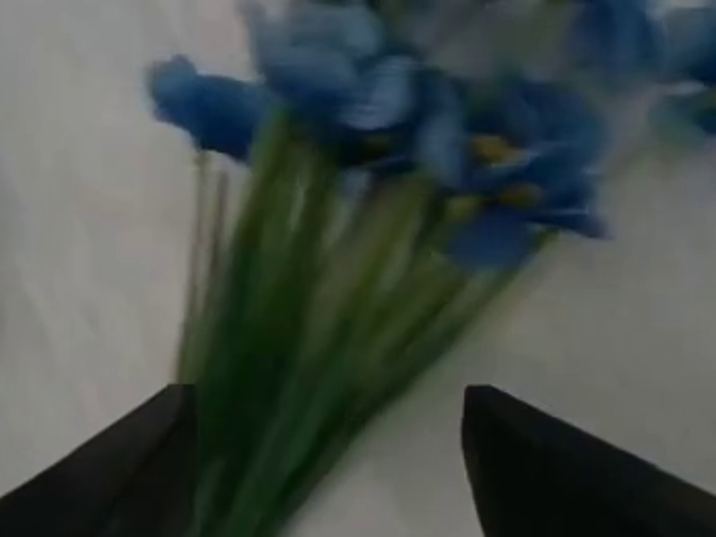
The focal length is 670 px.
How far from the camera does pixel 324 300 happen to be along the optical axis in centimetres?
13.1

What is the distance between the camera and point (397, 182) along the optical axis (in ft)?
0.40

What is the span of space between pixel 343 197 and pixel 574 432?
0.06 meters

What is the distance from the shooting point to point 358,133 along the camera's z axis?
0.389 feet

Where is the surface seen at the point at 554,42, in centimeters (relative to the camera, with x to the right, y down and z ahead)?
(3.9, -4.6, 14.4)

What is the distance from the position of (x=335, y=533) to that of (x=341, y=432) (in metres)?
0.03

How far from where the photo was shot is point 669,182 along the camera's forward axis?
0.14m

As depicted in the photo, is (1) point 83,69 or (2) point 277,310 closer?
(2) point 277,310

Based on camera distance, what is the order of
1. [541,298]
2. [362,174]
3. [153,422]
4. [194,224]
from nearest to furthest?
1. [153,422]
2. [362,174]
3. [541,298]
4. [194,224]

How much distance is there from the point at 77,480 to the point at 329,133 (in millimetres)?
75

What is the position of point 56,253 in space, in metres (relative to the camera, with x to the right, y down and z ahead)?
(-0.090, -0.005, 0.192)

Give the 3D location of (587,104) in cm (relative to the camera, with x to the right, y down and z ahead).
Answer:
(4.5, -3.3, 14.2)

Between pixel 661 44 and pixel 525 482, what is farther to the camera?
pixel 661 44

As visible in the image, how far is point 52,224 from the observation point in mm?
193

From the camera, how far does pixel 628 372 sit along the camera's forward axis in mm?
138

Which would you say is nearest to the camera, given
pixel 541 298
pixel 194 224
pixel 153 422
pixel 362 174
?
pixel 153 422

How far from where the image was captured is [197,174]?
0.17m

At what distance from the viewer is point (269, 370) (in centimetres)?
13.5

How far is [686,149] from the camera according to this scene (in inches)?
5.40

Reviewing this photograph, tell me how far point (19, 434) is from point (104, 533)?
0.16 m

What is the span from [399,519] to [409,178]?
0.259 feet

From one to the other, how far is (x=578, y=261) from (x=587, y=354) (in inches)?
0.74

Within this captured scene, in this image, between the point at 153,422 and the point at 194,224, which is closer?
the point at 153,422
